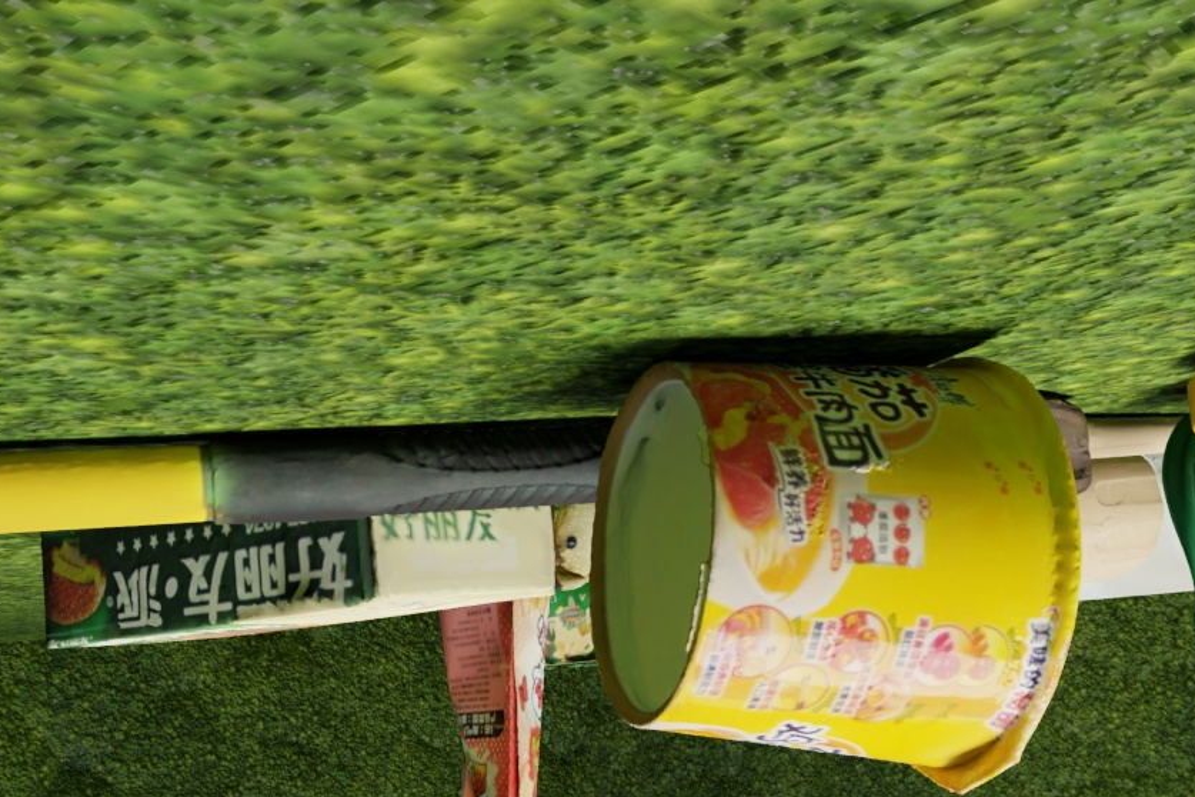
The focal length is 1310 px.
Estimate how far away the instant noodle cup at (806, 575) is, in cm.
40.5
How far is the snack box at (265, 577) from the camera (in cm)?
62.0
